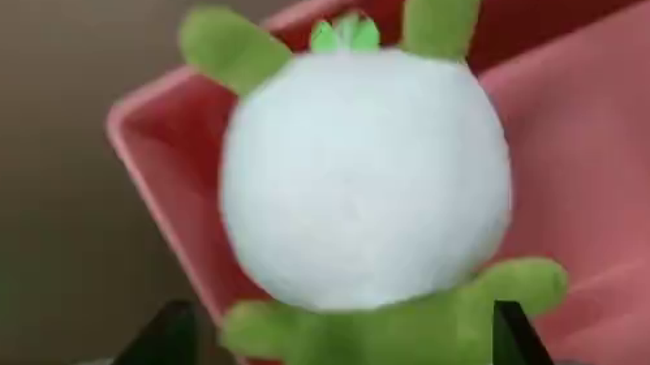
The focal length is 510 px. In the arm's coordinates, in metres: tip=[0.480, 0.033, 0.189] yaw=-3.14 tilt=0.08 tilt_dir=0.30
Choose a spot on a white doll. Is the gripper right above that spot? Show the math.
White doll: pixel (366, 185)
Spot straight below the gripper: (362, 256)
Error right in the image ≈ 0.002 m
Error up in the image ≈ 0.026 m
Image right, in the arm's axes = (cos(yaw), sin(yaw)) = (cos(-3.14), sin(-3.14)) = (-1.000, -0.002)
Image up, in the arm's axes = (-sin(yaw), cos(yaw)) = (0.002, -1.000)
Move = error right × image right + error up × image up = 0.002 × (-1.000, -0.002) + 0.026 × (0.002, -1.000) = (-0.002, -0.026) m
New position = tip + move = (0.480, 0.033) + (-0.002, -0.026) = (0.478, 0.007) m
Length of the move = √((-0.002)² + (-0.026)²) = 0.026 m
Lined up (within 0.02 m)? 0.026 ≥ 0.02, so no
